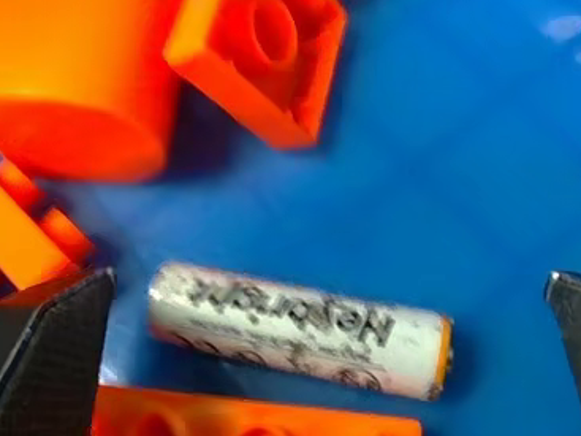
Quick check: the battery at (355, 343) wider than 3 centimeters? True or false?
False.

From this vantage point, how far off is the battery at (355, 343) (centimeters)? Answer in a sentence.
From the lens, the battery at (355, 343) is about 9.7 centimeters away.

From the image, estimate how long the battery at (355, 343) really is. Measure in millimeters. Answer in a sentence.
Taking its longest dimension, the battery at (355, 343) measures about 48 millimeters.

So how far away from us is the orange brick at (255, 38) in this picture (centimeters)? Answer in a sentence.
In this image, the depth of the orange brick at (255, 38) is roughly 11.0 centimeters.

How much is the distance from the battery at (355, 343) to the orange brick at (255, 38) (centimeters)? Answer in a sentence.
The direct distance between the battery at (355, 343) and the orange brick at (255, 38) works out to 5.5 centimeters.

